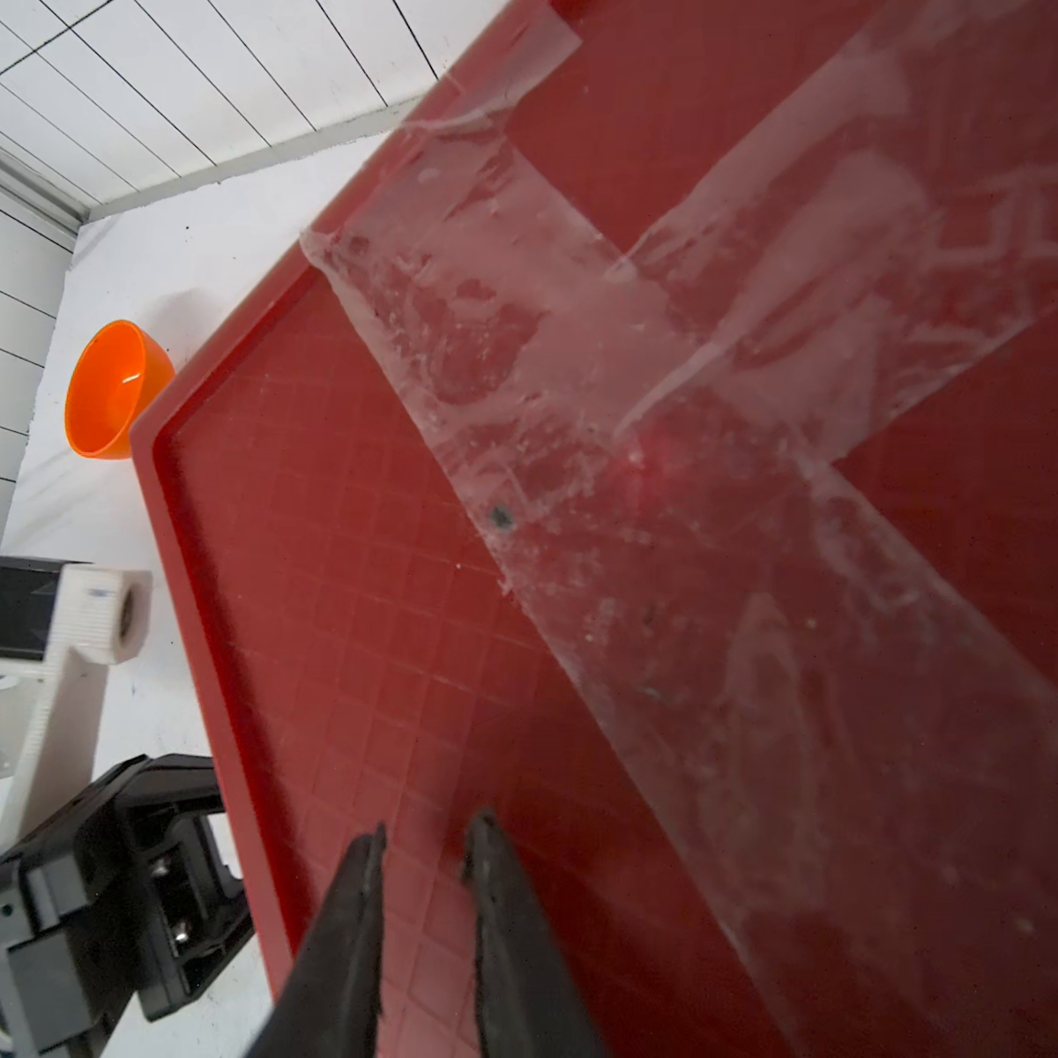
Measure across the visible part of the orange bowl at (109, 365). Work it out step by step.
Real span ~ 11.2 cm
Opposite edges: (77, 453), (145, 334)
Span in pixels = sqrt((145 - 77)**2 + (453 - 334)**2) = 137 px
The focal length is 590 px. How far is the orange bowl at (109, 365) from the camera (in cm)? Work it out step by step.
Depth = focal length * real span / span in pixels = 590 * 11.2 / 137 = 48.2 cm
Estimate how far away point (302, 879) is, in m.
0.116
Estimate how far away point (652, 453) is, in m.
0.098
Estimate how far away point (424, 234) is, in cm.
13.3
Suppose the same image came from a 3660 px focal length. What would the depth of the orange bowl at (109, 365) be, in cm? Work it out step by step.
Depth = focal length * real span / span in pixels = 3660 * 11.2 / 137 = 299.2 cm
